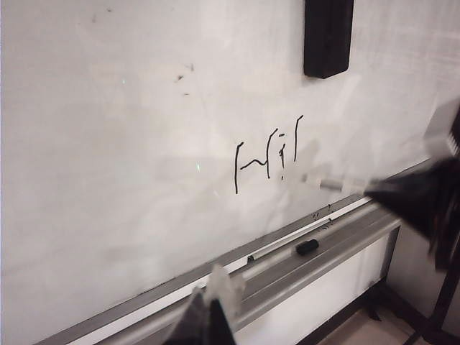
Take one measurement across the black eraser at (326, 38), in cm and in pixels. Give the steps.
Actual span ≈ 5.3 cm
Edge pixels: (303, 38), (350, 39)
Span in pixels = √((350 - 303)² + (39 - 38)²) = 47 px
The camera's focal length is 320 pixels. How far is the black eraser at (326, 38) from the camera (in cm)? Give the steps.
Depth = focal length × actual span / span in pixels = 320 × 5.3 / 47 = 36.1 cm
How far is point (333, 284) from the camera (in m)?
1.34
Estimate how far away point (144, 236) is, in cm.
33.1
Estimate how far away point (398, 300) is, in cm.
155.4
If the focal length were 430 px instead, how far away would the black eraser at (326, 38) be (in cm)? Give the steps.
Depth = focal length × actual span / span in pixels = 430 × 5.3 / 47 = 48.5 cm
